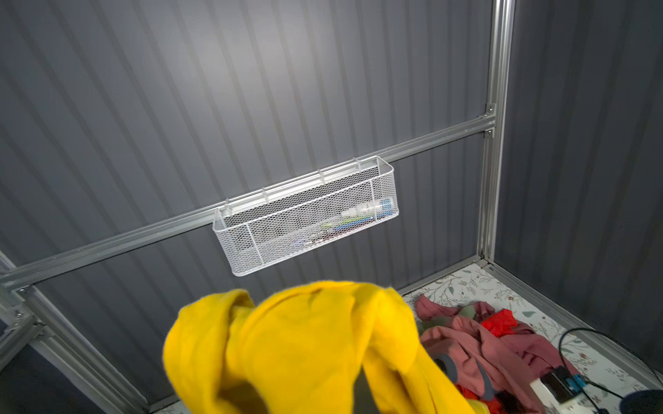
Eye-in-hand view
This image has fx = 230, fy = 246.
**Quick one: depth of point (334, 392), in centimeters? No need to be exact.**
It's about 6 centimeters away.

**Is point (147, 341) less than 100 centimeters out from the lens? (Y/N)**
Y.

**Tell me how far it is between point (334, 392) and point (522, 217). (Unit: centimeters) No need to be exact.**
Roughly 85 centimeters in a straight line.

**What distance separates point (261, 135) from the camera, in centimeters? No need to be exact.**
Roughly 51 centimeters from the viewpoint.

